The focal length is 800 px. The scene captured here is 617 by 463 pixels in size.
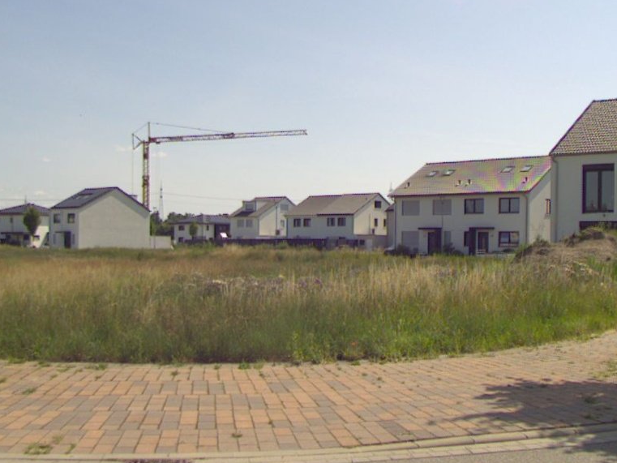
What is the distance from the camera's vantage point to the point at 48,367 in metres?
9.28

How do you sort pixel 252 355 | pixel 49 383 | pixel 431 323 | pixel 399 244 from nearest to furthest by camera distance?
pixel 49 383, pixel 252 355, pixel 431 323, pixel 399 244

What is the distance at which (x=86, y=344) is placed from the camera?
9999 mm

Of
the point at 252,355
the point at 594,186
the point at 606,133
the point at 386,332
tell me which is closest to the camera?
the point at 252,355

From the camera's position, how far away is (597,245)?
107ft

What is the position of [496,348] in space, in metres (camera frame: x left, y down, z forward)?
(-2.58, 1.55, 11.14)

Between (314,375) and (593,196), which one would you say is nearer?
(314,375)

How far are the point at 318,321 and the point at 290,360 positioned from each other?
1146 mm

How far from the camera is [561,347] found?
450 inches

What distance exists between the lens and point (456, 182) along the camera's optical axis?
75.3m

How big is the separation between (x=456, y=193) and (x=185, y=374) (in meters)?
67.1

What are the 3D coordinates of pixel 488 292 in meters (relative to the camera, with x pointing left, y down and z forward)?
(-3.38, 1.10, 15.26)

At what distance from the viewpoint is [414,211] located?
77192mm

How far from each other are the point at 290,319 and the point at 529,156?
226 ft

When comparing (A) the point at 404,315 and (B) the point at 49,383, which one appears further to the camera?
(A) the point at 404,315

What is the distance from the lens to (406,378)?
350 inches

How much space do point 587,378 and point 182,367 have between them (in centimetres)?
464

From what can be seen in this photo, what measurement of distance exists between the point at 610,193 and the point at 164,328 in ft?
129

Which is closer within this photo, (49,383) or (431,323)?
(49,383)

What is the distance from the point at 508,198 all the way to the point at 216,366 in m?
64.8

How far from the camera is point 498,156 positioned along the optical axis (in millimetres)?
78374

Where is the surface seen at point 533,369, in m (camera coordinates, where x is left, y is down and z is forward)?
(-2.68, 1.58, 9.66)

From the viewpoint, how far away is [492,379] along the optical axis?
9.04 metres
